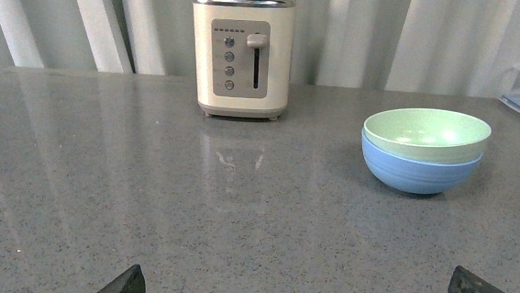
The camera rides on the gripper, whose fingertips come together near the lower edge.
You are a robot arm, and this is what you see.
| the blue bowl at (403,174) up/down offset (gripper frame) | 4.0 inches down |
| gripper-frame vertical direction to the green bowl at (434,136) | down |
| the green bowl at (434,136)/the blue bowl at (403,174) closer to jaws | blue bowl |
